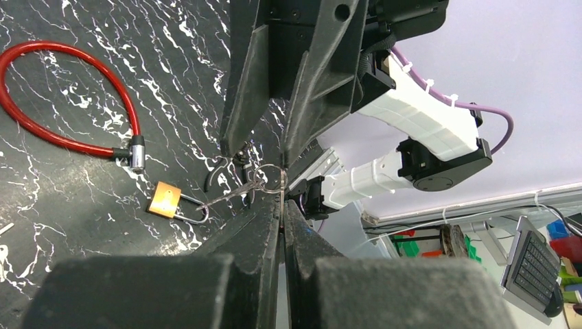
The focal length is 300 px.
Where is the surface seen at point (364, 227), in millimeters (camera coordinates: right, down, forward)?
(257, 197, 965)

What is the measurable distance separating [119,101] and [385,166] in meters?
0.492

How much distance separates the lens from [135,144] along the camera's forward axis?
0.512 m

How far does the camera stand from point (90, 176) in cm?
46.7

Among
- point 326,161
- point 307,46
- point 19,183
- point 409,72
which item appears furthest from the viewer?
point 326,161

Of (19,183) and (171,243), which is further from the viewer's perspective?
(171,243)

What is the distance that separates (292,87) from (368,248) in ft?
2.776

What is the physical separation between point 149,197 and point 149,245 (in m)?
0.082

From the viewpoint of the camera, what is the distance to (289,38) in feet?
0.609

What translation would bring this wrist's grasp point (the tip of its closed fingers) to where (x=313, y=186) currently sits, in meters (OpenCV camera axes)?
(0.064, 0.025, 0.522)

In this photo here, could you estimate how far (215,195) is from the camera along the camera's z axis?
616 millimetres

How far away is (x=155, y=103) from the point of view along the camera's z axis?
1.897ft

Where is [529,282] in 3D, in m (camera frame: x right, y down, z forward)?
(0.578, 0.274, 0.694)

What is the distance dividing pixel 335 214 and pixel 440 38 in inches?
20.45

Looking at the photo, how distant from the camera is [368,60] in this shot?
0.282 meters

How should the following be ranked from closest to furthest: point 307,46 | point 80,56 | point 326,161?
point 307,46 → point 80,56 → point 326,161

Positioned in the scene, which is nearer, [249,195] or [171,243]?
[171,243]

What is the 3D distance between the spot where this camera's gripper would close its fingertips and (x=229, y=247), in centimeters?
6.7

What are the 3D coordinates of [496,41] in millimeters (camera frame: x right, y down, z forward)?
(435, -260, 604)

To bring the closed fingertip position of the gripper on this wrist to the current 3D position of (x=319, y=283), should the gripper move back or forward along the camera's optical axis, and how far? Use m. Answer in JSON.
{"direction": "back", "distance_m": 0.111}

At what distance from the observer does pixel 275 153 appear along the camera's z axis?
77.6 centimetres

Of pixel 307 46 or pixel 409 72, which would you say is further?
pixel 409 72

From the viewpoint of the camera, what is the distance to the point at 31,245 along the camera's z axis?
39.5 cm

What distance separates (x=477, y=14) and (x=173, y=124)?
2.154 ft

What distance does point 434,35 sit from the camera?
65.4 cm

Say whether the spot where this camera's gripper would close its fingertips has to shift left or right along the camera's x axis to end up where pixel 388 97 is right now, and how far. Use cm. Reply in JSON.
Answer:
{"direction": "right", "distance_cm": 11.1}

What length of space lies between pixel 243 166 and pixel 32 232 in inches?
15.27
